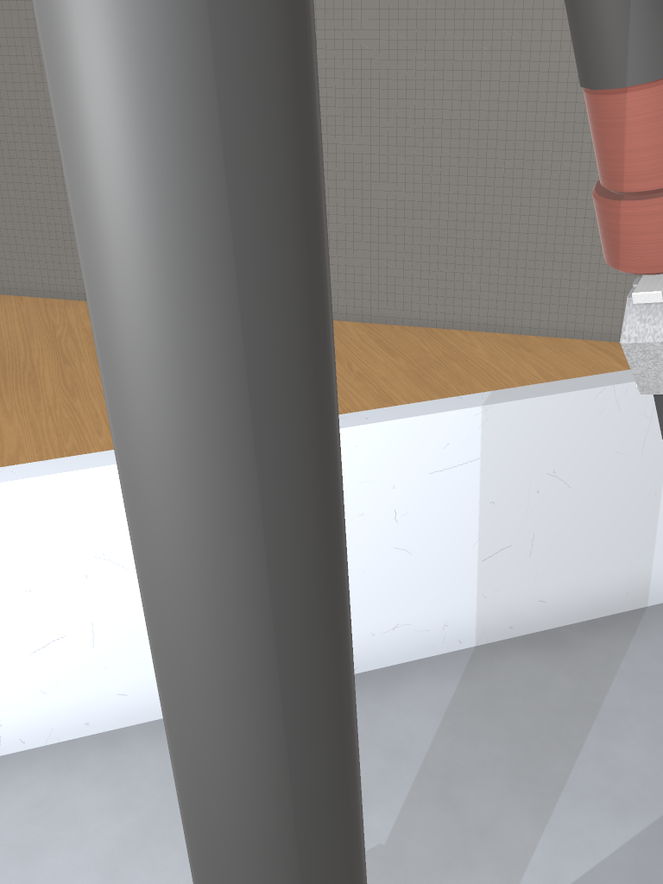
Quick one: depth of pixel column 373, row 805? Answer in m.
0.62

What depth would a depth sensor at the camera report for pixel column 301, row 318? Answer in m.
0.23

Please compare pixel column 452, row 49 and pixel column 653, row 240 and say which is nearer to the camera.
pixel column 653, row 240

